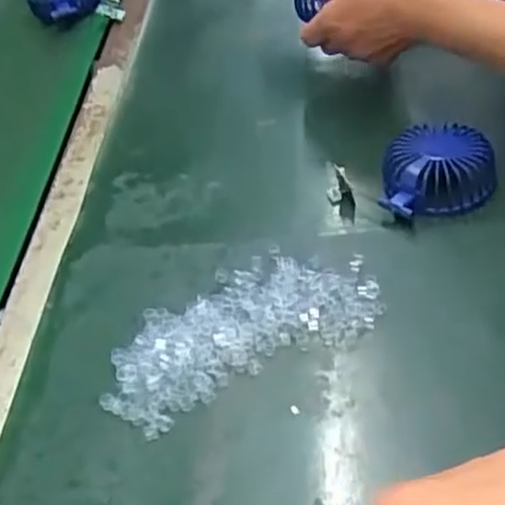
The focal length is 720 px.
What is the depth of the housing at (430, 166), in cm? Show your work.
Edges: (382, 171), (496, 171)
Physical span ≈ 9.1 cm
Span in pixels = 496 - 382 = 114 px
Depth = focal length · physical span / span in pixels = 720 · 9.1 / 114 = 57.5 cm
